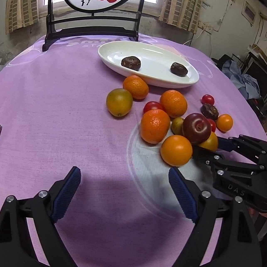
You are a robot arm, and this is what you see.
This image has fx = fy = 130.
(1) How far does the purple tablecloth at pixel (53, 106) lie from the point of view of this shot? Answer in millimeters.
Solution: ~167 mm
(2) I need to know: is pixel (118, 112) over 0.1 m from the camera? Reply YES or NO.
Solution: YES
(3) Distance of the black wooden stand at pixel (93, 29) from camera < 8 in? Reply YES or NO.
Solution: NO
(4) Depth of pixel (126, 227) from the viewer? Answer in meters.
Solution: ~0.102 m
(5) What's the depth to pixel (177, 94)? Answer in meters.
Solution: ~0.177 m
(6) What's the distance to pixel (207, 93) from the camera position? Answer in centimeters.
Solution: ~29.0 cm
